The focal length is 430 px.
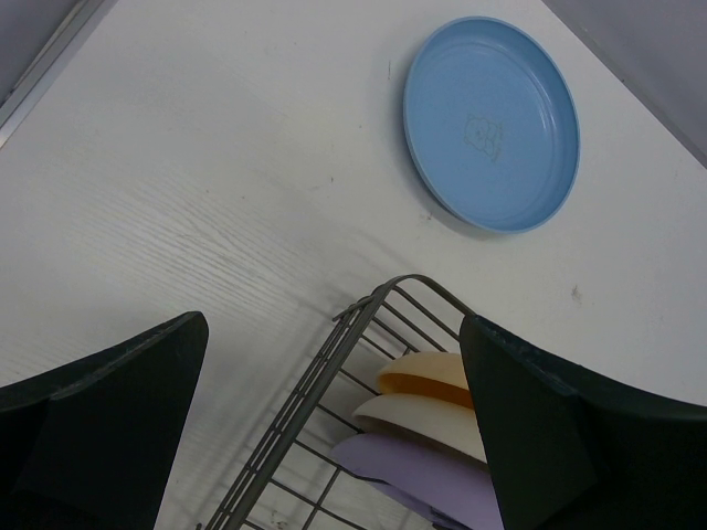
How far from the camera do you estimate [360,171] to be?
362mm

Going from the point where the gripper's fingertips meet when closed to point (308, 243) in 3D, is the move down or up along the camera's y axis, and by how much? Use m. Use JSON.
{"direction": "up", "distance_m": 0.039}

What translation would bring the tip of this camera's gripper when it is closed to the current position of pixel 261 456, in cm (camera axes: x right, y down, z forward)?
(-5.2, 10.3, 13.0)

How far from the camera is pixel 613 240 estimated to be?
1.557ft

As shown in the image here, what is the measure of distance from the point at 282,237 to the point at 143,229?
0.098 m

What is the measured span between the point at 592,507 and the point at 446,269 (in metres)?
0.322

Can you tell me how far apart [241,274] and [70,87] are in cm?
16.8

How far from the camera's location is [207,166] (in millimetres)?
315

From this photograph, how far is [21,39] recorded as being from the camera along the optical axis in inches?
11.28

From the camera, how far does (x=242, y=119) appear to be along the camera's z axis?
0.327 m

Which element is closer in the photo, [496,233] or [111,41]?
[111,41]

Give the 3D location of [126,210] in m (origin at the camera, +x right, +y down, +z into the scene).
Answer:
(-0.152, -0.042, 0.293)

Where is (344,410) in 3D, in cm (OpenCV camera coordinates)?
(-0.4, 11.0, 34.2)

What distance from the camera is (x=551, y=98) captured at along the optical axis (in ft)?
1.414

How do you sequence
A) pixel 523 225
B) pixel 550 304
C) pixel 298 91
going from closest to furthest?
1. pixel 298 91
2. pixel 523 225
3. pixel 550 304

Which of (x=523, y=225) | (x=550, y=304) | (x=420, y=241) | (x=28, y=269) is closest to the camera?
(x=28, y=269)

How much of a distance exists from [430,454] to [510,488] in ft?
0.389

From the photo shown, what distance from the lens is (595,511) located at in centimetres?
7.2

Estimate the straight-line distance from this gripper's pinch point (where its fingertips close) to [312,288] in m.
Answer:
0.192

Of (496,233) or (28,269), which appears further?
(496,233)

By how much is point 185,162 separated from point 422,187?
0.649 feet

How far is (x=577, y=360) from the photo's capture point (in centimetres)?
44.2

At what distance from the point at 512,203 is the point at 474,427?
0.268 m

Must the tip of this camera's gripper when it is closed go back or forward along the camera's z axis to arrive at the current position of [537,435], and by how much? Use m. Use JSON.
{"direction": "back", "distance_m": 0.058}

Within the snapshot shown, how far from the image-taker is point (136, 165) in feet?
0.976

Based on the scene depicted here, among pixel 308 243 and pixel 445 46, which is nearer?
pixel 308 243

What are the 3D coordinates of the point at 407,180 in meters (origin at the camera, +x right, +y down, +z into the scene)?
(0.051, -0.080, 0.378)
